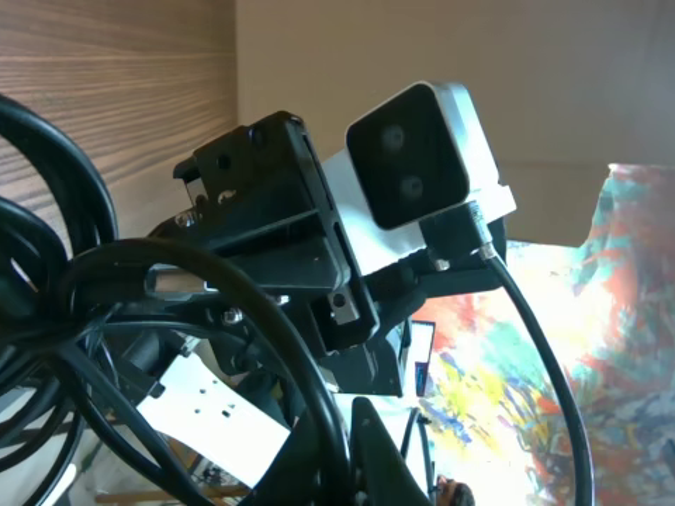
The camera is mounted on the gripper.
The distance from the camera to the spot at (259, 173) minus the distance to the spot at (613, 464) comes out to -2422 mm.
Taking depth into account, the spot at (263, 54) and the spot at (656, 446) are 2944 mm apart.
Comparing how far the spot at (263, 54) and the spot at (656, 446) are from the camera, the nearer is the spot at (263, 54).
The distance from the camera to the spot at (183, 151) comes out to 692 mm.
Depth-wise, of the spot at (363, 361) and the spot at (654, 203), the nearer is the spot at (363, 361).
